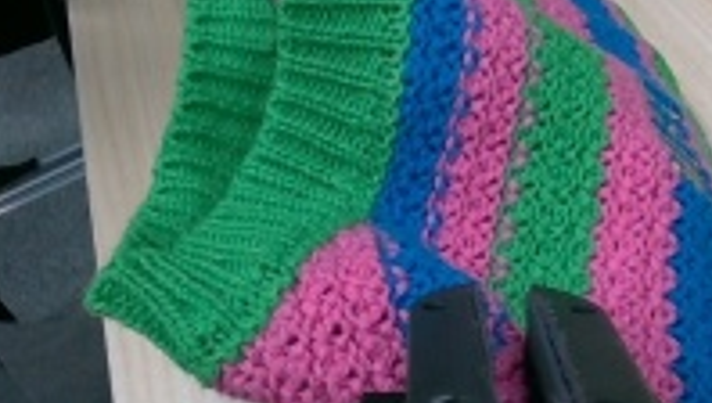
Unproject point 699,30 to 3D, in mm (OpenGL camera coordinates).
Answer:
(107, 53, -242)

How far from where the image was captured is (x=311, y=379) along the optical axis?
9.7 cm

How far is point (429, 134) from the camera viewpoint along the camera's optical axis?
124 millimetres

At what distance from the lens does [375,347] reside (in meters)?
0.096

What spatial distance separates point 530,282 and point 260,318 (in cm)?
4.1

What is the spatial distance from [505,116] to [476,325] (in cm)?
4.7

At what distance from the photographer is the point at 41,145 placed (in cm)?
147.6

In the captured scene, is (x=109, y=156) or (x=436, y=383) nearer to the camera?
(x=436, y=383)

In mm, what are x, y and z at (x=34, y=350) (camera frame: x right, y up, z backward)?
(-156, -74, -389)

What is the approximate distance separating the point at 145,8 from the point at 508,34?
0.263 metres

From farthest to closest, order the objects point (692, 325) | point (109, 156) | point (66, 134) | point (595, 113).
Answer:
point (66, 134) > point (109, 156) > point (595, 113) > point (692, 325)

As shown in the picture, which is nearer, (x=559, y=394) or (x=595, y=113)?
(x=559, y=394)

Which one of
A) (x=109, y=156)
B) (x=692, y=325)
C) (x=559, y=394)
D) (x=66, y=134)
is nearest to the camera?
(x=559, y=394)

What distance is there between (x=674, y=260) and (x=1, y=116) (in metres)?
1.626

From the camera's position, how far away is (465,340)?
8.7 centimetres

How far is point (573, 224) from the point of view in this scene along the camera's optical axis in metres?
0.120

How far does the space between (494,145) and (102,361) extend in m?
0.304

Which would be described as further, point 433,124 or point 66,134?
point 66,134

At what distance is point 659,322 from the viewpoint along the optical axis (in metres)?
0.109

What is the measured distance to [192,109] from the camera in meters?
0.137

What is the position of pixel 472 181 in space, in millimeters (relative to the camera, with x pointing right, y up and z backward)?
(19, 3, -124)

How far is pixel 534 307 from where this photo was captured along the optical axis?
0.100 metres
